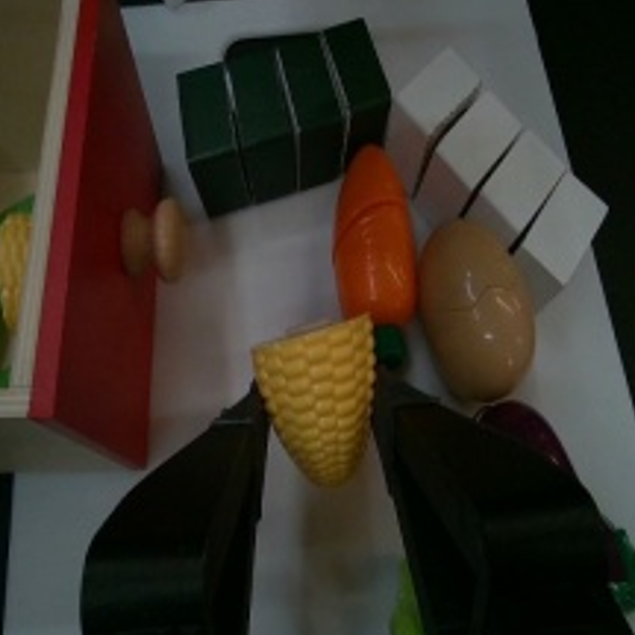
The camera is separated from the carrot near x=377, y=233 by 0.173 m.
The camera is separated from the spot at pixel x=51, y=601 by 0.161 m.
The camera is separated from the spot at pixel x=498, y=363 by 0.156 m.
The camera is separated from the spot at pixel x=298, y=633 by 0.161 m.
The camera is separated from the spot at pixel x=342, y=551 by 0.169 m.
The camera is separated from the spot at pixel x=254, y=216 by 0.206 m.
